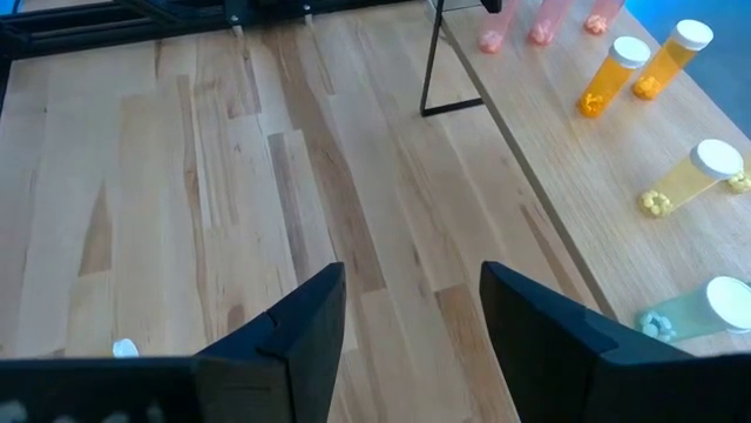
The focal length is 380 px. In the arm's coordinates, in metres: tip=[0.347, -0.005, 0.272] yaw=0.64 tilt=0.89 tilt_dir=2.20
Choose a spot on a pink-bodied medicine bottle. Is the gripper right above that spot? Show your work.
Pink-bodied medicine bottle: at (546, 18)
Where the gripper would land: (388, 385)
Offset right in the picture ≈ 0.140 m
Offset up in the picture ≈ 0.292 m
Picture right, in the arm's axes = (cos(yaw), sin(yaw)) = (cos(0.64), sin(0.64)) = (0.802, 0.597)
Picture up, in the arm's axes = (-sin(yaw), cos(yaw)) = (-0.597, 0.802)
Move = offset right × picture right + offset up × picture up = 0.140 × (0.802, 0.597) + 0.292 × (-0.597, 0.802) = (-0.062, 0.318) m
Target = tip + move = (0.347, -0.005) + (-0.062, 0.318) = (0.285, 0.313) m
Length of the move = √((-0.062)² + 0.318²) = 0.324 m
Lined up (within 0.02 m)? 0.324 ≥ 0.02, so no
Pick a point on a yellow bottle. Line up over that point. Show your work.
Yellow bottle: at (692, 35)
Where the gripper would land: (388, 385)
Offset right in the picture ≈ 0.226 m
Offset up in the picture ≈ 0.223 m
Picture right, in the arm's axes = (cos(yaw), sin(yaw)) = (cos(0.64), sin(0.64)) = (0.802, 0.597)
Picture up, in the arm's axes = (-sin(yaw), cos(yaw)) = (-0.597, 0.802)
Move = offset right × picture right + offset up × picture up = 0.226 × (0.802, 0.597) + 0.223 × (-0.597, 0.802) = (0.048, 0.314) m
Target = tip + move = (0.347, -0.005) + (0.048, 0.314) = (0.395, 0.309) m
Length of the move = √(0.048² + 0.314²) = 0.318 m
Lined up to begin with (within 0.02 m)? 0.318 ≥ 0.02, so no
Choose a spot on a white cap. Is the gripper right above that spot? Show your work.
White cap: at (716, 158)
Where the gripper would land: (388, 385)
Offset right in the picture ≈ 0.194 m
Offset up in the picture ≈ 0.107 m
Picture right, in the arm's axes = (cos(yaw), sin(yaw)) = (cos(0.64), sin(0.64)) = (0.802, 0.597)
Picture up, in the arm's axes = (-sin(yaw), cos(yaw)) = (-0.597, 0.802)
Move = offset right × picture right + offset up × picture up = 0.194 × (0.802, 0.597) + 0.107 × (-0.597, 0.802) = (0.092, 0.202) m
Target = tip + move = (0.347, -0.005) + (0.092, 0.202) = (0.439, 0.197) m
Length of the move = √(0.092² + 0.202²) = 0.222 m
Lined up (within 0.02 m)? 0.222 ≥ 0.02, so no
